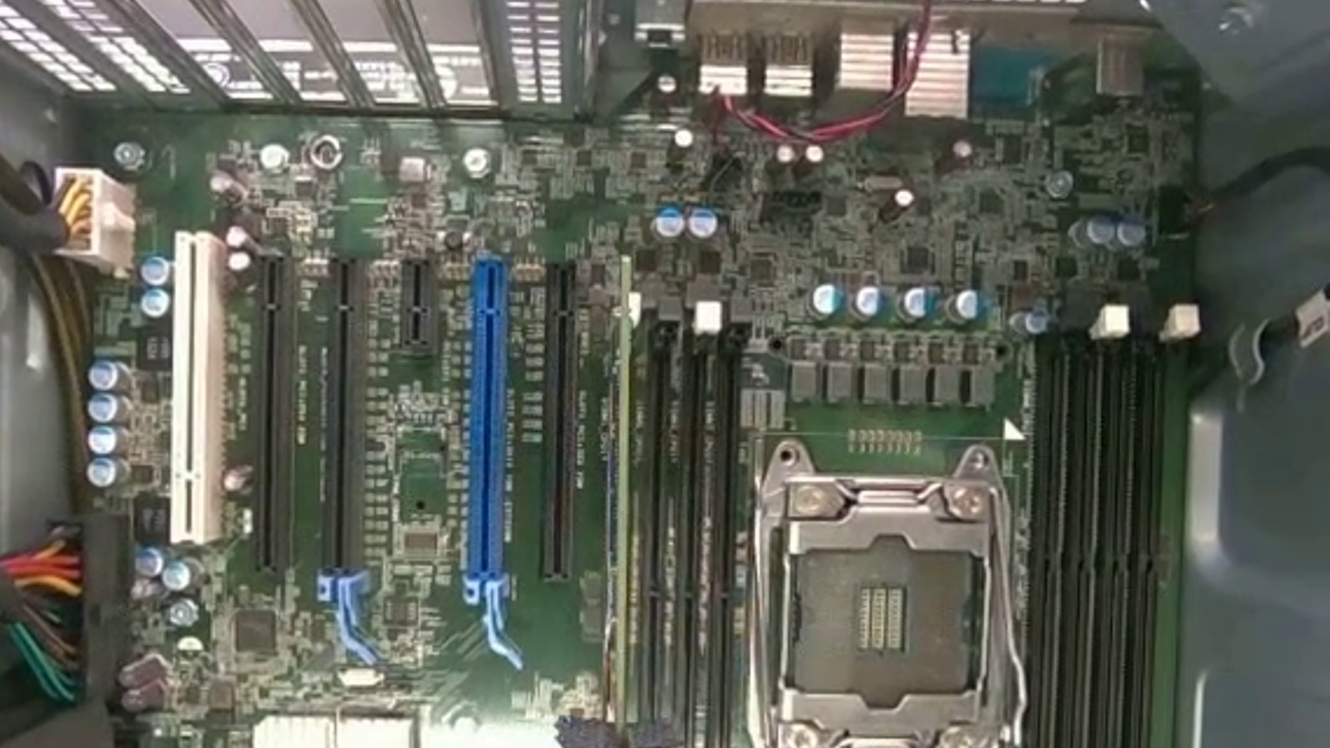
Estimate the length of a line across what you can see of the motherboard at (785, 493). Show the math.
Real span ~ 31.5 cm
Opposite edges: (98, 482), (1182, 500)
Span in pixels = sqrt((1182 - 98)**2 + (500 - 482)**2) = 1084 px
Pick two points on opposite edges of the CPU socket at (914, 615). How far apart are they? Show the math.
Real span ~ 7.7 cm
Opposite edges: (751, 614), (1013, 617)
Span in pixels = sqrt((1013 - 751)**2 + (617 - 614)**2) = 262 px
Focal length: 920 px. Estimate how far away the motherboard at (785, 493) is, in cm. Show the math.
Depth = focal length * real span / span in pixels = 920 * 31.5 / 1084 = 26.7 cm
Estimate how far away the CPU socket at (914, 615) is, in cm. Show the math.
Depth = focal length * real span / span in pixels = 920 * 7.7 / 262 = 27.0 cm
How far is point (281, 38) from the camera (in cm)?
21.8
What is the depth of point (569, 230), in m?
0.266
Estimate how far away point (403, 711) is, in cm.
26.8
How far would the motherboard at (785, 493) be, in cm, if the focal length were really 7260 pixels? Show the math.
Depth = focal length * real span / span in pixels = 7260 * 31.5 / 1084 = 211.0 cm
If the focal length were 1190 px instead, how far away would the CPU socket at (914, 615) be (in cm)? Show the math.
Depth = focal length * real span / span in pixels = 1190 * 7.7 / 262 = 35.0 cm
